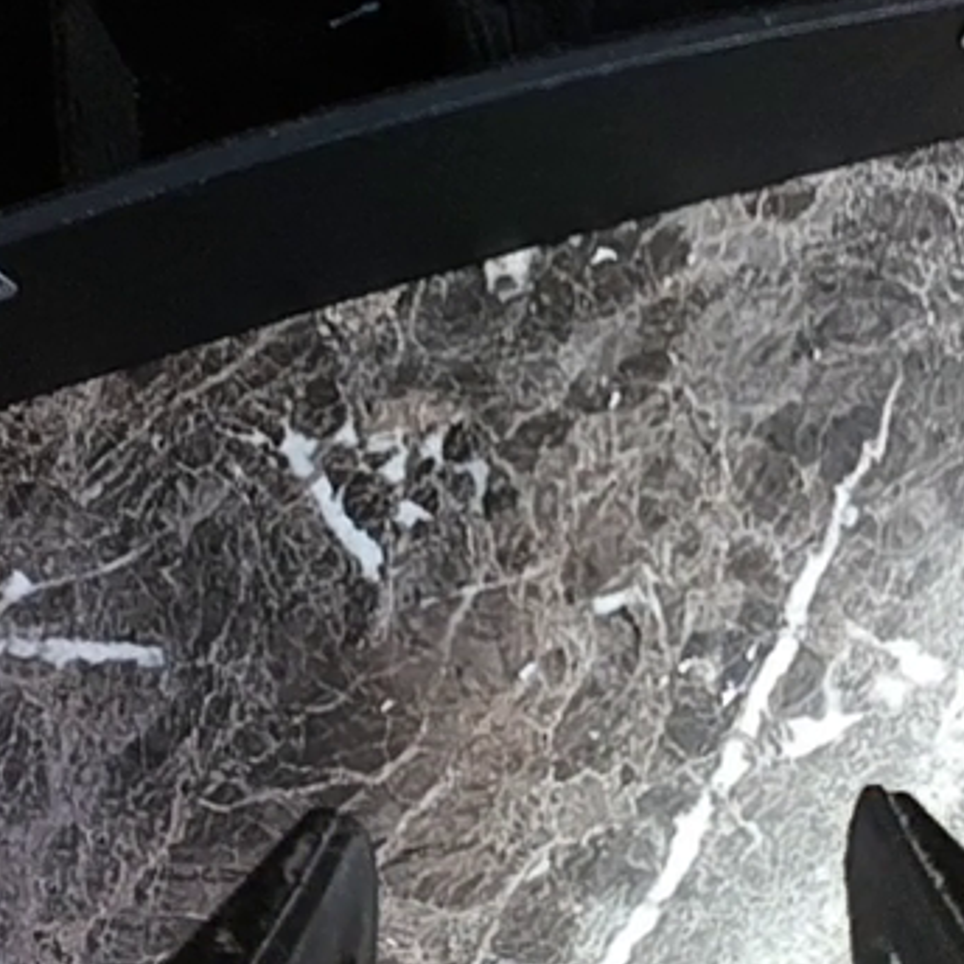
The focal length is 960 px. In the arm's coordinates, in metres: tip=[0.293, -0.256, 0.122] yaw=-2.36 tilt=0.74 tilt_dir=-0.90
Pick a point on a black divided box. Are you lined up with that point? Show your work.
Black divided box: at (180, 7)
Going straight down, the gripper lands at: (556, 742)
Offset right in the image ≈ -0.094 m
Offset up in the image ≈ 0.168 m
Image right, in the arm's axes = (cos(yaw), sin(yaw)) = (cos(-2.36), sin(-2.36)) = (-0.710, -0.704)
Image up, in the arm's axes = (-sin(yaw), cos(yaw)) = (0.704, -0.710)
Move = offset right × image right + offset up × image up = -0.094 × (-0.710, -0.704) + 0.168 × (0.704, -0.710) = (0.185, -0.053) m
Target = tip + move = (0.293, -0.256) + (0.185, -0.053) = (0.478, -0.309) m
Length of the move = √(0.185² + (-0.053)²) = 0.192 m
Lined up (within 0.02 m)? 0.192 ≥ 0.02, so no
